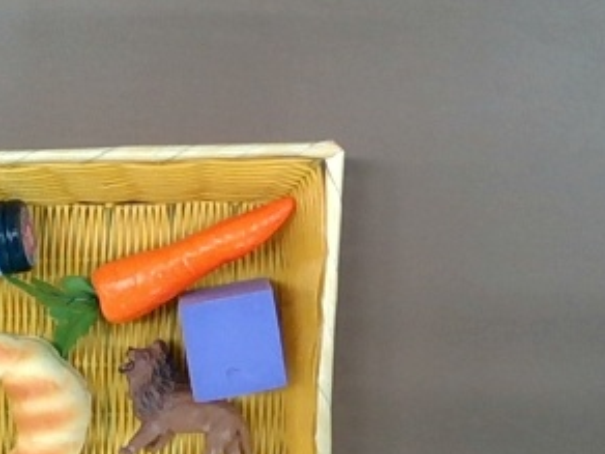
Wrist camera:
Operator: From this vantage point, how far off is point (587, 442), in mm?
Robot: 575
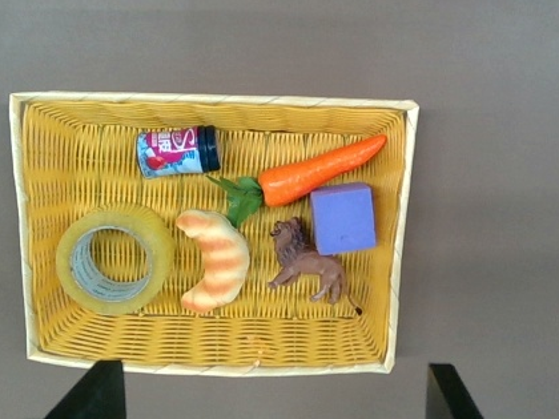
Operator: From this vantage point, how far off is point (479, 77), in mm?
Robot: 542
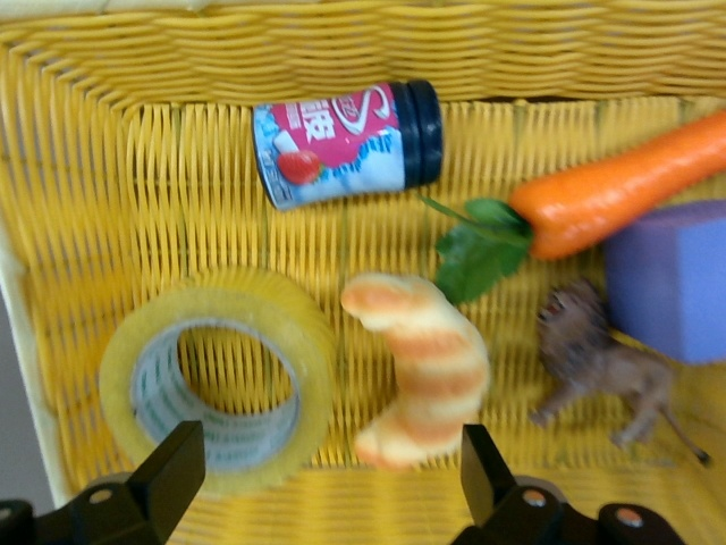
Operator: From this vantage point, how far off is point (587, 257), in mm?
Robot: 237
